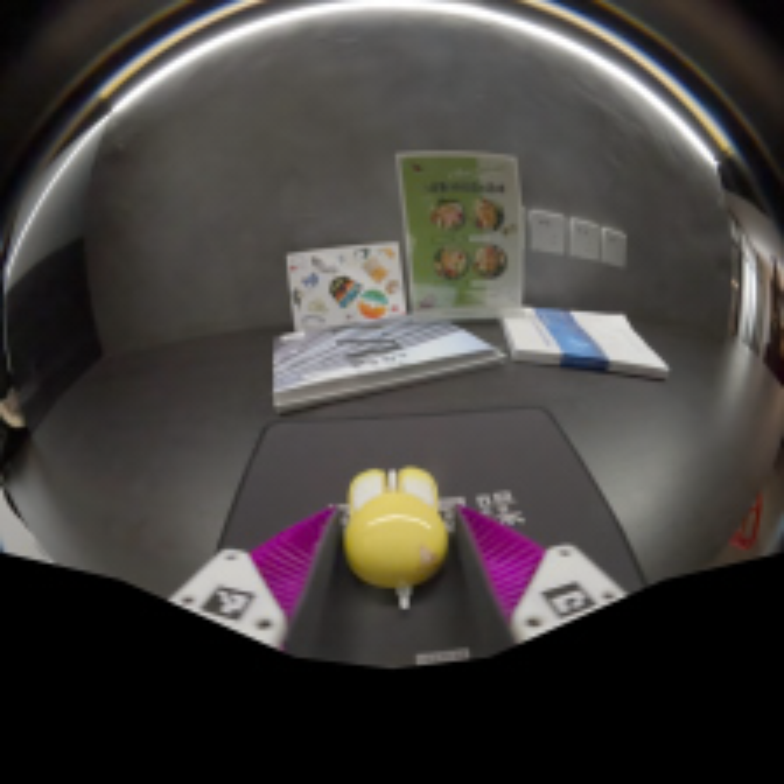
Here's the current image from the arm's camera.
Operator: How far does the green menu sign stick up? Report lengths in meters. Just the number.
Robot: 0.308
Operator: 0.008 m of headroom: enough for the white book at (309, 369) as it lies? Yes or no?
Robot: no
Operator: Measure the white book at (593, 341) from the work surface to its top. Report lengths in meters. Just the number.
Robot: 0.029
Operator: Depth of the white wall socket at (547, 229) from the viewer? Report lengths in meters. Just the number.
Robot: 0.516
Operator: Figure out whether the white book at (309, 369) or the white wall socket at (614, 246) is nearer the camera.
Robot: white book
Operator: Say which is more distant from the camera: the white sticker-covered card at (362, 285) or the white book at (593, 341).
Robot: white sticker-covered card
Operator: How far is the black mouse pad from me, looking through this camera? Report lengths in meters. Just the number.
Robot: 0.238
